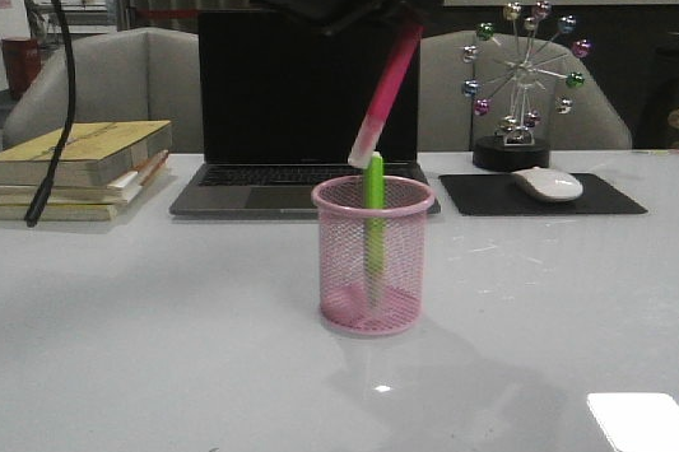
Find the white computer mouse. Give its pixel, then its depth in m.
(553, 185), 0.731 m
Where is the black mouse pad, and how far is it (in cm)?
(528, 191), 73.8 cm
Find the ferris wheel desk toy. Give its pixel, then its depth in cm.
(500, 83), 112.3 cm
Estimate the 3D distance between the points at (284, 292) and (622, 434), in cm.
28.5
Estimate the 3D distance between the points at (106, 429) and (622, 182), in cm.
72.8
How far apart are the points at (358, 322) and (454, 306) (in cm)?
9.6
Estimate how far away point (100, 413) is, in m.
0.39
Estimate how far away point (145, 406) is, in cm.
39.1
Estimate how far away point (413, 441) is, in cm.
35.9
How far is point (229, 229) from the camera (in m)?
0.69
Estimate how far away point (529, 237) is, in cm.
65.1
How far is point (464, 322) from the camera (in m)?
0.48
